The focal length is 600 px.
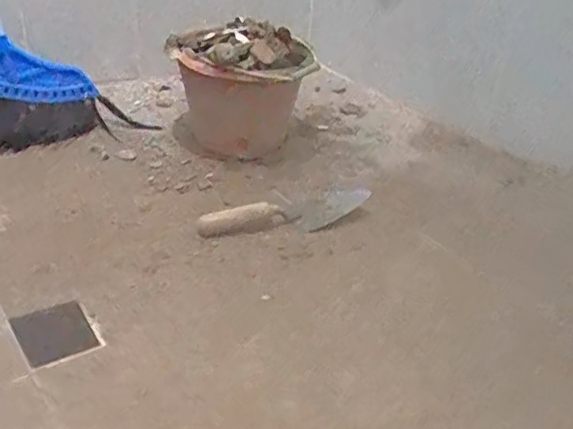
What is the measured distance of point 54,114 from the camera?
120.4 cm

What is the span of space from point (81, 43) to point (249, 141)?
24.41 inches

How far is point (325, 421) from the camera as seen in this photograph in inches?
21.14

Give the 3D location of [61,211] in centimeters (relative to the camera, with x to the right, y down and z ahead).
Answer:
(-37.3, -0.5, 100.1)

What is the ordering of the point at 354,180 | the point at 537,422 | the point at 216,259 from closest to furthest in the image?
the point at 537,422 → the point at 216,259 → the point at 354,180

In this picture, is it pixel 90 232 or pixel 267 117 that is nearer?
pixel 90 232

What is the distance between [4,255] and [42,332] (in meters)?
0.187

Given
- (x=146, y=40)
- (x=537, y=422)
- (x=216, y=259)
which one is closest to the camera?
(x=537, y=422)

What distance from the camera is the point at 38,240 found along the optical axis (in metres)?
0.923

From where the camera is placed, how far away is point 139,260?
2.887 feet

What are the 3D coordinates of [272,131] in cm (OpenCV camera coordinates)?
(-2.7, -16.5, 119.9)

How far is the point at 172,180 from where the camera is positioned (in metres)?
1.087

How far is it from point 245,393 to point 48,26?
127.5 cm

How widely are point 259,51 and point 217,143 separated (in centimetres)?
18.5

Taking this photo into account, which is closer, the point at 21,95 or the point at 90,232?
the point at 90,232

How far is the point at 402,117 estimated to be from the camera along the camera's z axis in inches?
56.34

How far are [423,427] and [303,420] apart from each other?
10.6cm

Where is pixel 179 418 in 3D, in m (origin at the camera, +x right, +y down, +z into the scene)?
(-0.095, 0.181, 0.536)

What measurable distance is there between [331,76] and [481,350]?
1.008 meters

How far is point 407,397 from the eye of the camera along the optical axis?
22.18 inches

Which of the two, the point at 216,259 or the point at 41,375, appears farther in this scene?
the point at 216,259

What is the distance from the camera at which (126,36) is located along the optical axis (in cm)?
150.2

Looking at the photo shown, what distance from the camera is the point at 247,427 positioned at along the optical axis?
528 millimetres
